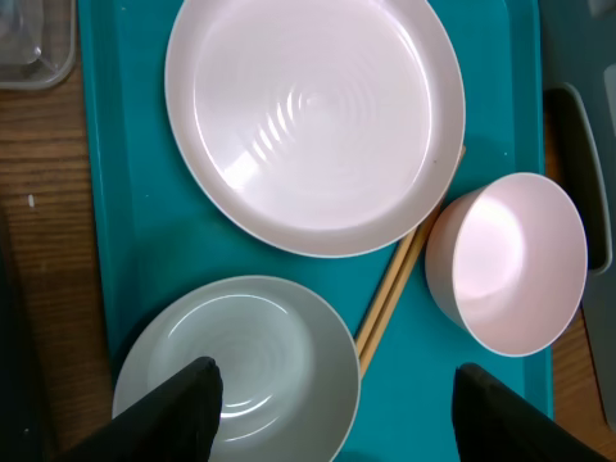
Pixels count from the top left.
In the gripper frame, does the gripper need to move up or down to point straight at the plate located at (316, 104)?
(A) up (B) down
A
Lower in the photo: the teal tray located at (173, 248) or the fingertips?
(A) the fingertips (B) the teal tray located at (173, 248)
A
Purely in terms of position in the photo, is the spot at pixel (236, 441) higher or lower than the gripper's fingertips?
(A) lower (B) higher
A
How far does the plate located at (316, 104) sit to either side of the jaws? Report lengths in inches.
left: 0.5 inches
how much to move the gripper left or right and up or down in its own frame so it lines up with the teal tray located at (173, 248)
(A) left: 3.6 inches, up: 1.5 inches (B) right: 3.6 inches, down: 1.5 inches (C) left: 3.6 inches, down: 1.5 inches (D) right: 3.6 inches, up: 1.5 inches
C
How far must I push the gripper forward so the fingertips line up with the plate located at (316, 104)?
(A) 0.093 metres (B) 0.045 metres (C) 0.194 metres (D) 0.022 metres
C
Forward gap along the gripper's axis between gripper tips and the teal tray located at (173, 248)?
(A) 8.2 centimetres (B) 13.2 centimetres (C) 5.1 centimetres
B
